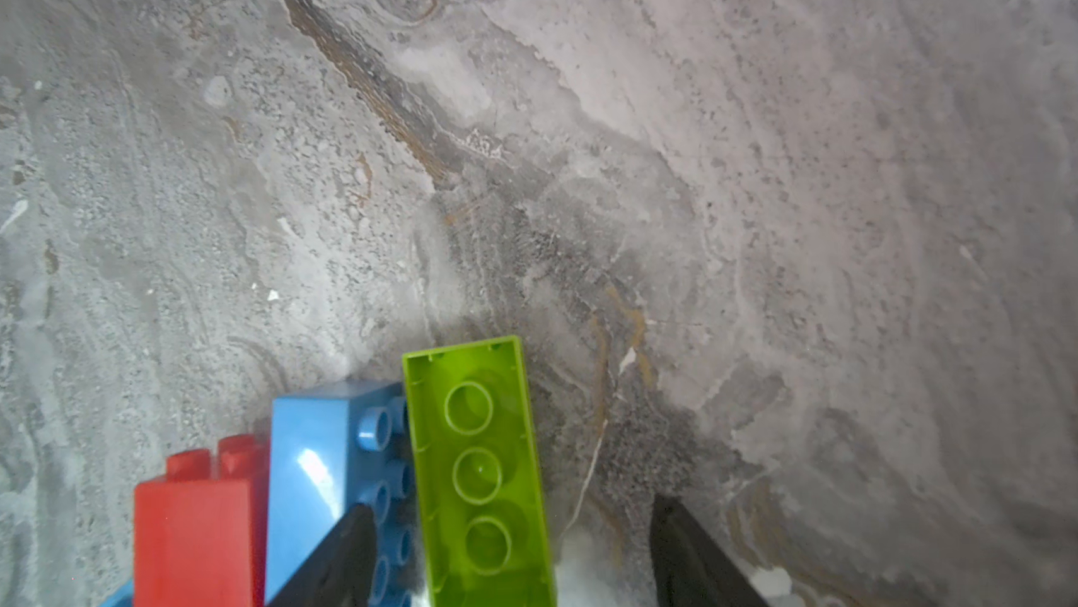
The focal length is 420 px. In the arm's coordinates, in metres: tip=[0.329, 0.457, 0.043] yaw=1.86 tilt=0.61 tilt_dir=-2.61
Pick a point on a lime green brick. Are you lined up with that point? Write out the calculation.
Lime green brick: at (477, 475)
Where the gripper would land if lowered vertically: (513, 498)
Gap right in the picture ~ -0.010 m
Gap up in the picture ~ 0.005 m
Picture right, in the arm's axes = (cos(yaw), sin(yaw)) = (cos(1.86), sin(1.86)) = (-0.285, 0.958)
Picture up, in the arm's axes = (-sin(yaw), cos(yaw)) = (-0.958, -0.285)
Move = gap right * picture right + gap up * picture up = -0.010 * (-0.285, 0.958) + 0.005 * (-0.958, -0.285) = (-0.002, -0.011) m
Target = tip + move = (0.329, 0.457) + (-0.002, -0.011) = (0.327, 0.446) m
Distance to move = sqrt((-0.002)**2 + (-0.011)**2) = 0.011 m
Lined up (within 0.02 m)? 0.011 < 0.02, so yes
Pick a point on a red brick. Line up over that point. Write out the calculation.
Red brick: at (193, 535)
Where the gripper would land if lowered vertically: (513, 498)
Gap right in the picture ~ -0.074 m
Gap up in the picture ~ -0.005 m
Picture right, in the arm's axes = (cos(yaw), sin(yaw)) = (cos(1.86), sin(1.86)) = (-0.285, 0.958)
Picture up, in the arm's axes = (-sin(yaw), cos(yaw)) = (-0.958, -0.285)
Move = gap right * picture right + gap up * picture up = -0.074 * (-0.285, 0.958) + (-0.005) * (-0.958, -0.285) = (0.026, -0.069) m
Target = tip + move = (0.329, 0.457) + (0.026, -0.069) = (0.355, 0.388) m
Distance to move = sqrt(0.026**2 + (-0.069)**2) = 0.074 m
Lined up before the move (within 0.02 m)? 0.074 >= 0.02, so no
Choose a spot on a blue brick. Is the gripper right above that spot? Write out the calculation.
Blue brick: at (323, 456)
Where the gripper would land if lowered vertically: (513, 498)
Gap right in the picture ~ -0.041 m
Gap up in the picture ~ 0.013 m
Picture right, in the arm's axes = (cos(yaw), sin(yaw)) = (cos(1.86), sin(1.86)) = (-0.285, 0.958)
Picture up, in the arm's axes = (-sin(yaw), cos(yaw)) = (-0.958, -0.285)
Move = gap right * picture right + gap up * picture up = -0.041 * (-0.285, 0.958) + 0.013 * (-0.958, -0.285) = (-0.001, -0.043) m
Target = tip + move = (0.329, 0.457) + (-0.001, -0.043) = (0.328, 0.414) m
Distance to move = sqrt((-0.001)**2 + (-0.043)**2) = 0.043 m
Lined up (within 0.02 m)? 0.043 >= 0.02, so no
